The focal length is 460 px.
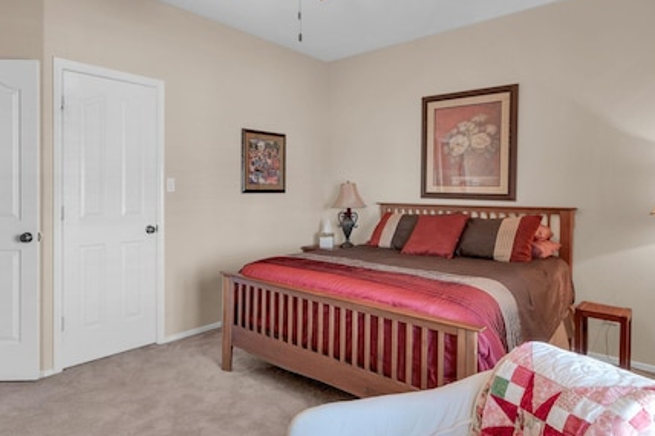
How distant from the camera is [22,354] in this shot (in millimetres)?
2644

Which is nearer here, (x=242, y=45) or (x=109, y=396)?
(x=109, y=396)

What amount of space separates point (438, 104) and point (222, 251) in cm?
233

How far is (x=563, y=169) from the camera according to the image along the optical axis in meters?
3.66

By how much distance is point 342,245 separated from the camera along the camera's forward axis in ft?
15.1

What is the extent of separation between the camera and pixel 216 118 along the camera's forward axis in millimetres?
3801

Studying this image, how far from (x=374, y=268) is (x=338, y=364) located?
2.26 ft

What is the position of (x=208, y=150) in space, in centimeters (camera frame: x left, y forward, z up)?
(102, 375, 57)

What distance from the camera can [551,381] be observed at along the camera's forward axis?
1.18 metres

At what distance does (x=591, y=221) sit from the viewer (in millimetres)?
3569

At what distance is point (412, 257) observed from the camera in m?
3.46

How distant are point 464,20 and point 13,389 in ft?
13.9

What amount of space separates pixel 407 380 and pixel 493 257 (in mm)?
1466

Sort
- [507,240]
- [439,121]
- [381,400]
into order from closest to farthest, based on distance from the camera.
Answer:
[381,400] < [507,240] < [439,121]

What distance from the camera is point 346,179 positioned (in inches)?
192

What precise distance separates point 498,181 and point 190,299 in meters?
2.70

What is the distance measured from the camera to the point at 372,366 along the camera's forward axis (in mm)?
2409

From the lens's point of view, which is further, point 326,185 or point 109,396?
point 326,185

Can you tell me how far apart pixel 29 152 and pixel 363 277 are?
218 cm

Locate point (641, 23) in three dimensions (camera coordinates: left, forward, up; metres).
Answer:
(-2.07, 3.29, 1.31)

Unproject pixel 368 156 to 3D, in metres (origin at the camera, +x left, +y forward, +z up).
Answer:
(-0.39, 4.70, 0.63)

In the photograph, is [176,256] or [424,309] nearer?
[424,309]

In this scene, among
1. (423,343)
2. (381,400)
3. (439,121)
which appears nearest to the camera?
(381,400)
